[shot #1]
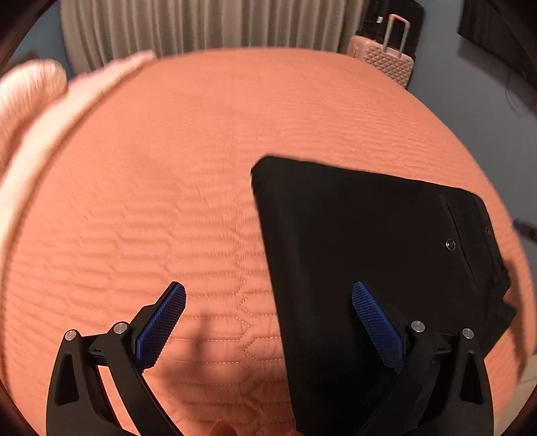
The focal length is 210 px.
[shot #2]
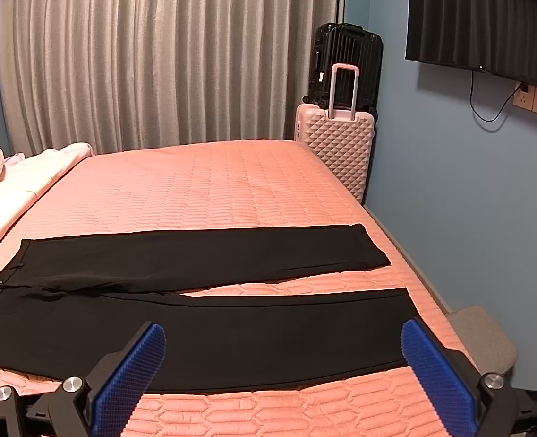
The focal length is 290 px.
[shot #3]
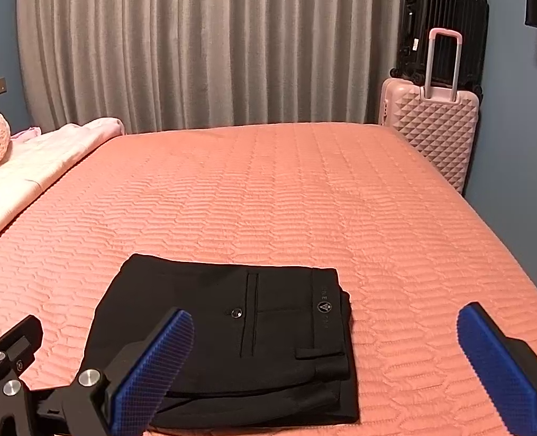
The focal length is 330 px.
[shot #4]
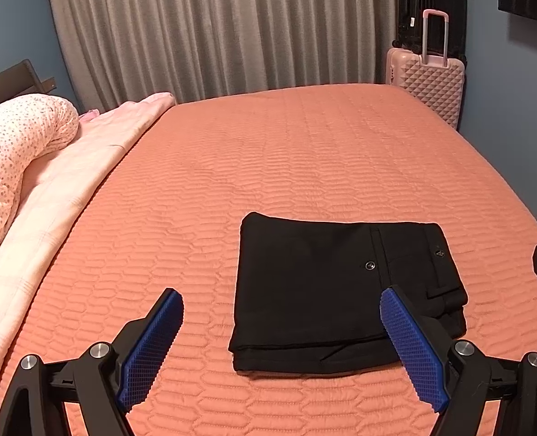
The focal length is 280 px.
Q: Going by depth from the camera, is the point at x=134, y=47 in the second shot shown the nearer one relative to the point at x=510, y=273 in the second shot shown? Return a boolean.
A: False
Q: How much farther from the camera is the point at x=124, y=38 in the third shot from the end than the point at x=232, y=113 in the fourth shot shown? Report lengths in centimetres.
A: 35.9
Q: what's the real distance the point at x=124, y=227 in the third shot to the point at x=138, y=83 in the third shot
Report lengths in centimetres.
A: 125.6
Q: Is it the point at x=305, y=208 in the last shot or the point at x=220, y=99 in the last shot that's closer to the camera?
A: point at x=305, y=208 in the last shot
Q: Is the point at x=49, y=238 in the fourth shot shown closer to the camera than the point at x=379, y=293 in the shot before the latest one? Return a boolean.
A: False
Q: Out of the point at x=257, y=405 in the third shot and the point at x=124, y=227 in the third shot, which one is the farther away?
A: point at x=124, y=227 in the third shot
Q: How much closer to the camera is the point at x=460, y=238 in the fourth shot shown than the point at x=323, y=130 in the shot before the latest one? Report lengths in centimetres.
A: 65.8
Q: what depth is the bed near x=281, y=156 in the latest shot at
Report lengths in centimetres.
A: 71.2
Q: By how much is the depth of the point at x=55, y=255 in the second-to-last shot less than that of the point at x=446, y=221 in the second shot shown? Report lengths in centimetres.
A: 48.8
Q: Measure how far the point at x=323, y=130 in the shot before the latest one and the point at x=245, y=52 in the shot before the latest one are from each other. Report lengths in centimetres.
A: 69.8
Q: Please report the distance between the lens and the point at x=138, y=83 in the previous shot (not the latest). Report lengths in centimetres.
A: 154.8
